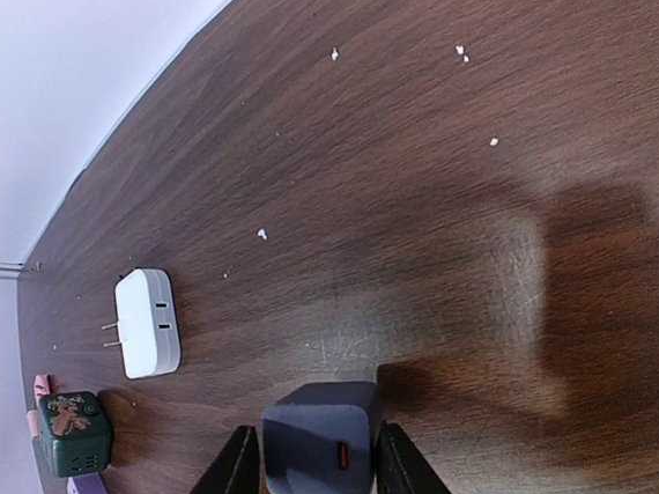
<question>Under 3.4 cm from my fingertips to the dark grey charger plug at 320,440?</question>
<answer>yep</answer>
